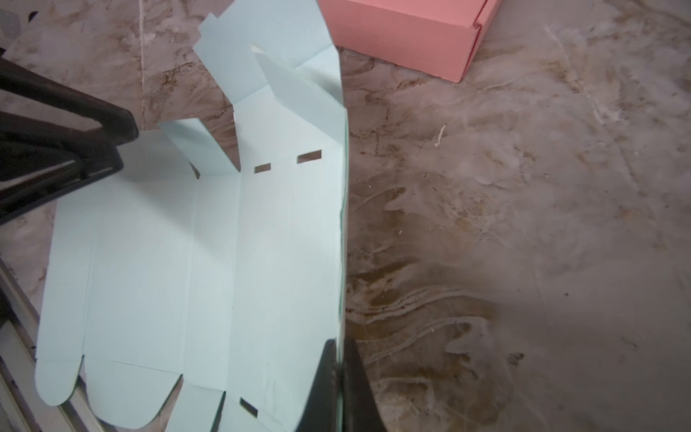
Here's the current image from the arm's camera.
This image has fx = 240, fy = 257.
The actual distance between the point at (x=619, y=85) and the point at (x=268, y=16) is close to 234 millimeters.
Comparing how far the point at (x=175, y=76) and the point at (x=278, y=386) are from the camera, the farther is the point at (x=175, y=76).
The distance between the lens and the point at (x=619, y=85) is 167 millimeters.
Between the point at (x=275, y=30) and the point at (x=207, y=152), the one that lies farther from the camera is the point at (x=207, y=152).
